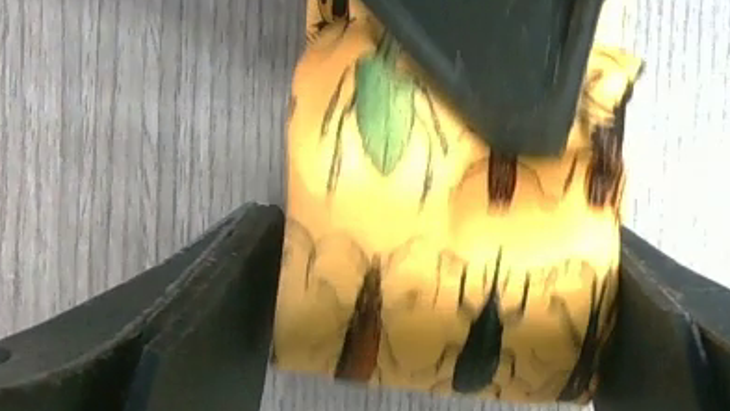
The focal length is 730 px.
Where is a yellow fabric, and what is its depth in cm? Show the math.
Pixel: (450, 266)
Edge pixels: (289, 165), (619, 202)
Apparent size = √((619 - 289)² + (202 - 165)²) = 332 px
Real size ≈ 5.1 cm
Depth = focal length · real size / apparent size = 730 · 5.1 / 332 = 11.2 cm
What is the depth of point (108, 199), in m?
0.151
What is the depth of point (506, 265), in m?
0.109
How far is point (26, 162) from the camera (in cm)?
15.0
